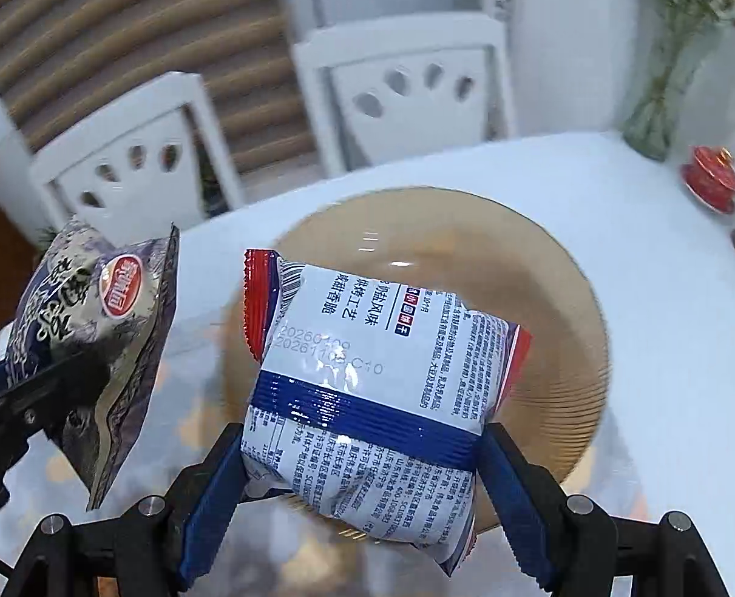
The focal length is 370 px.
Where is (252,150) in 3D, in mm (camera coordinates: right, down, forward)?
(-527, -696, 1593)

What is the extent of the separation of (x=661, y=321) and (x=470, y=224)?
0.756ft

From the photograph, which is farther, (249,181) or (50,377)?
(249,181)

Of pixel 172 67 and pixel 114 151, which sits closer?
pixel 114 151

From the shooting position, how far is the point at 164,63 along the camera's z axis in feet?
3.733

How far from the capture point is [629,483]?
21.3 centimetres

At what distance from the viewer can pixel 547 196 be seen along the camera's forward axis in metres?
0.418

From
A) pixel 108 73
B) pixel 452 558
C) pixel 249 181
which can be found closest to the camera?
pixel 452 558

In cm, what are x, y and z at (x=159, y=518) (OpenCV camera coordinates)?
(-4.4, 4.6, 6.1)

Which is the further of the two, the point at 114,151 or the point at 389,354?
the point at 114,151

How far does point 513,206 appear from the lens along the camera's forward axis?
40.9 centimetres

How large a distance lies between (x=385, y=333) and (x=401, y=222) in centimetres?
22.3

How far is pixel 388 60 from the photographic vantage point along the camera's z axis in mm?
505

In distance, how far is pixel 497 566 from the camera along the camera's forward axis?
19.8cm

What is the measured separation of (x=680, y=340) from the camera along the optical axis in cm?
28.1

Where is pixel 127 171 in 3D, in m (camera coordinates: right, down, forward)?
(-0.412, -0.231, 0.529)

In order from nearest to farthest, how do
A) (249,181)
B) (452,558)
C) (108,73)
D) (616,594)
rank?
(452,558) < (616,594) < (108,73) < (249,181)

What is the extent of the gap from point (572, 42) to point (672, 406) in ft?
1.842

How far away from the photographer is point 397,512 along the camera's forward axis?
92 mm

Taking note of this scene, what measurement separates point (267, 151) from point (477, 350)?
173.9 cm

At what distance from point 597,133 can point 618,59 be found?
0.147 metres

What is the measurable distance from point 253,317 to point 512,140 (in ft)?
1.686

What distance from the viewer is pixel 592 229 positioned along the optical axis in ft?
1.239
